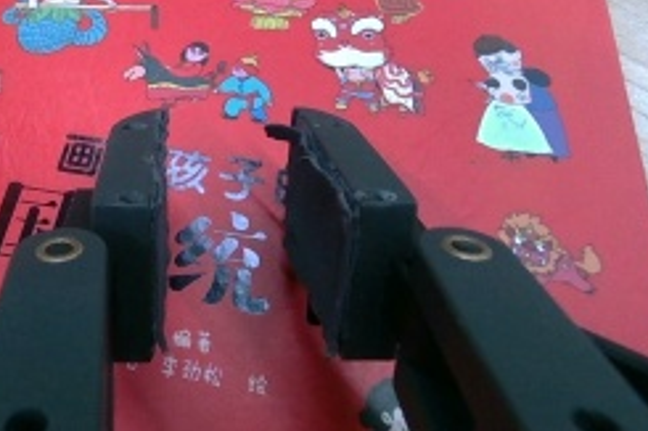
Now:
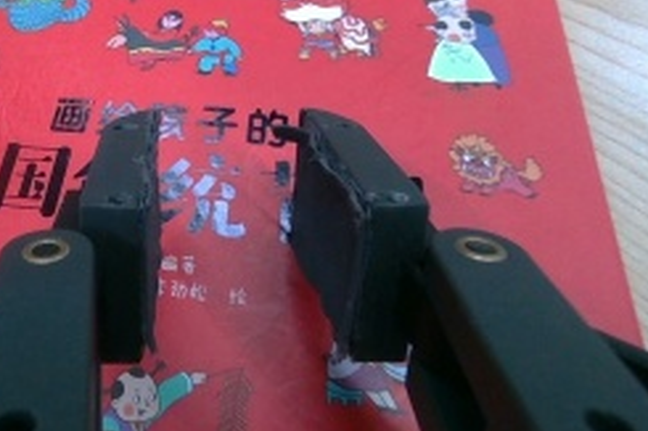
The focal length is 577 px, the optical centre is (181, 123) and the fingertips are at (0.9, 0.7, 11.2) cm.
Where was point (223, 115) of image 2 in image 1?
[249, 168]
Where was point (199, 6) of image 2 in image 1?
[227, 39]
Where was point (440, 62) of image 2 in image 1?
[490, 125]
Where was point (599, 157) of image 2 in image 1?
out of view
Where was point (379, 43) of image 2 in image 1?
[424, 98]
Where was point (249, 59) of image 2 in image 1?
[280, 105]
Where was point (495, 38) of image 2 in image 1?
[552, 102]
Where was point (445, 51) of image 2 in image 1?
[497, 113]
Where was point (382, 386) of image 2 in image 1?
out of view
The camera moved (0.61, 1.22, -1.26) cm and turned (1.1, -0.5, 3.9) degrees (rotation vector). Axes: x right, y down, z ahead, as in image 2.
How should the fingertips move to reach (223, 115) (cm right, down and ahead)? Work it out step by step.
Match in image 1: (249, 168)
Lens distortion: small
With the camera's turn undone = (249, 168) rotated by (-1.1, 0.5, -3.9) degrees = (258, 174)
Parallax in y = 174 - 115 = 59 px
Pixels from centre = 174 - 123 = 51 px
Depth = (focal length × move down - pixels from centre × move ahead) / parallax = (577 × 1.22 - 51 × (-1.26)) / 59 = (703.94 - (-64.26)) / 59 = 768.2 / 59 = 13.0 cm
Right of the camera = (x - centre x) × depth / focal length = (223 - 181) × 13.0 / 577 = 0.9 cm
Down from the camera = (y - centre y) × depth / focal length = (115 - 123) × 13.0 / 577 = -0.2 cm
Offset = (right, down, depth) - fingertips = (0.9, -0.2, 13.0) - (0.9, 0.7, 11.2) = (0.0, -0.9, 1.8) cm
Is that point where the fingertips would close? no
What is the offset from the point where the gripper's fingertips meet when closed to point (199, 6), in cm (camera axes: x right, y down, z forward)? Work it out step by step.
Match in image 1: (227, 39)
Lens distortion: small
With the camera's turn undone = (227, 39) rotated by (-1.1, 0.5, -3.9) degrees = (227, 47)
Parallax in y = 47 - 6 = 41 px
Pixels from centre = 47 - 123 = -76 px
Depth = (focal length × move down - pixels from centre × move ahead) / parallax = (577 × 1.22 - (-76) × (-1.26)) / 41 = (703.94 - 95.76) / 41 = 608.18 / 41 = 14.8 cm
Right of the camera = (x - centre x) × depth / focal length = (199 - 181) × 14.8 / 577 = 0.5 cm
Down from the camera = (y - centre y) × depth / focal length = (6 - 123) × 14.8 / 577 = -3.0 cm
Offset = (right, down, depth) - fingertips = (0.5, -3.0, 14.8) - (0.9, 0.7, 11.2) = (-0.4, -3.7, 3.6) cm
Is that point where the fingertips would close? no
